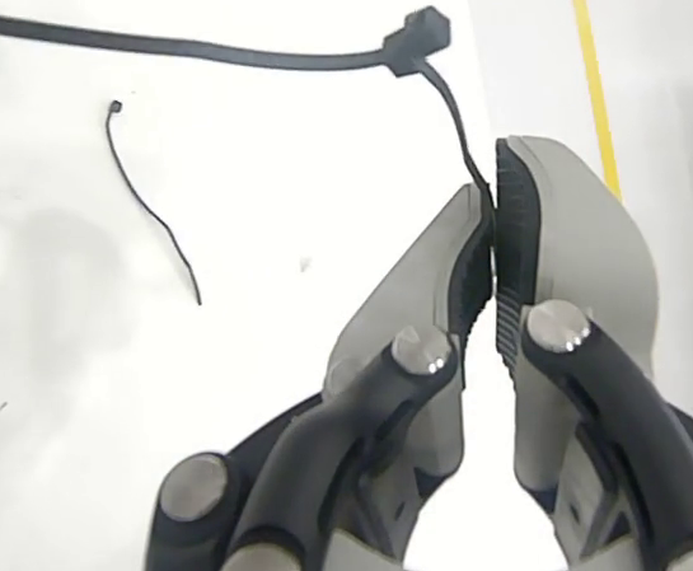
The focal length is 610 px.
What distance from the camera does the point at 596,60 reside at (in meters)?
1.87

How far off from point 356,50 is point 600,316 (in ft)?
1.03

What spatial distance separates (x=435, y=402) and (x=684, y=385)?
2487mm

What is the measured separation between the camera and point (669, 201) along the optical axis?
7.217 ft

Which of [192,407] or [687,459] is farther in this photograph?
[192,407]

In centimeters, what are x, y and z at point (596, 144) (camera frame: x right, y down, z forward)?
(83.8, -45.3, 185.8)

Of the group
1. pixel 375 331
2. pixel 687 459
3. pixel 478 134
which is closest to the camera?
pixel 687 459

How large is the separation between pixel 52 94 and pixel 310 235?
0.453 ft

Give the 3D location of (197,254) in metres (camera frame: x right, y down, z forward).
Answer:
(-0.064, -0.015, 0.299)

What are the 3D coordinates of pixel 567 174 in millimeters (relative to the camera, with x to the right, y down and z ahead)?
(37, -17, 93)

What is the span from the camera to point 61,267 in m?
0.26

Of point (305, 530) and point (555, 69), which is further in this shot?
point (555, 69)

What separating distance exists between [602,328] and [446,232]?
0.111 feet

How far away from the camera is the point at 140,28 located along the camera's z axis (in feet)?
0.91

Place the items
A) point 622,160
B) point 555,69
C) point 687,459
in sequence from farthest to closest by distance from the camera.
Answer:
point 622,160
point 555,69
point 687,459

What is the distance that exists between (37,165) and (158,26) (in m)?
0.08

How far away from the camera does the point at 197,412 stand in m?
0.30

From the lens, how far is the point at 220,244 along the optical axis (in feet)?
1.00

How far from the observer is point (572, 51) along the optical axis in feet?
5.83

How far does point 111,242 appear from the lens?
0.28 metres

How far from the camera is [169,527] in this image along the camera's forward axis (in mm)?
80

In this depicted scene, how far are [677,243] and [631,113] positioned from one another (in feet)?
1.87

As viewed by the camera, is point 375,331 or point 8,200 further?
point 8,200
